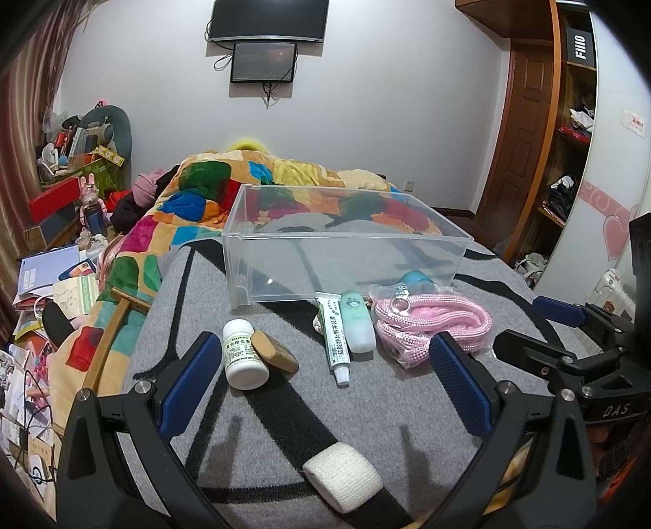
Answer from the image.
1. Which is farther away in this picture, the tan block @ x=273, y=352 or the colourful quilt @ x=212, y=191? Answer in a sentence.
I'd go with the colourful quilt.
2. What depth would a depth sensor at the camera report for the white tube @ x=334, y=336? Answer in a sentence.
The depth is 18.5 cm.
3. What's the depth to the white pill bottle @ x=243, y=353? Tell me briefly.
Maybe 14.8 cm.
4. Is the white bandage roll @ x=344, y=476 in excess of 18 cm from the lens?
no
5. In this picture, how far from the camera is the mint bottle @ x=357, y=321? Tell me briefly.
Somewhere near 19.9 cm.
6. I'm checking: pixel x=368, y=136 further than 300 cm from the camera?
no
7. Guess how far the teal ball @ x=414, y=278 is from the lens. Tell me briefly.
23.7 cm from the camera.
